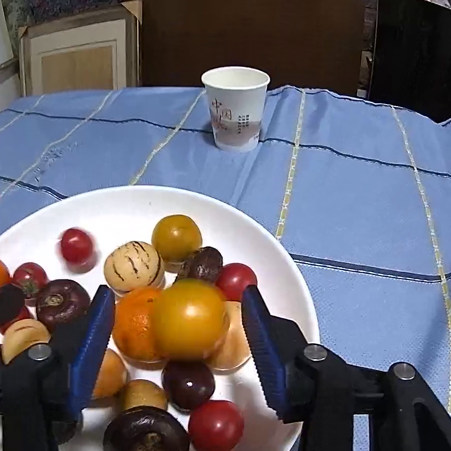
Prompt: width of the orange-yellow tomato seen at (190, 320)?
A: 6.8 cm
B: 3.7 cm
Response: B

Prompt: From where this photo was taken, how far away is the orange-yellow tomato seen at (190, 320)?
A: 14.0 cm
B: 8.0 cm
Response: A

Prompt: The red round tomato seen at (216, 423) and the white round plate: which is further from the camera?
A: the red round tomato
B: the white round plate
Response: B

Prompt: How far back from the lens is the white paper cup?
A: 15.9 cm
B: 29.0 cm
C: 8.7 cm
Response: B

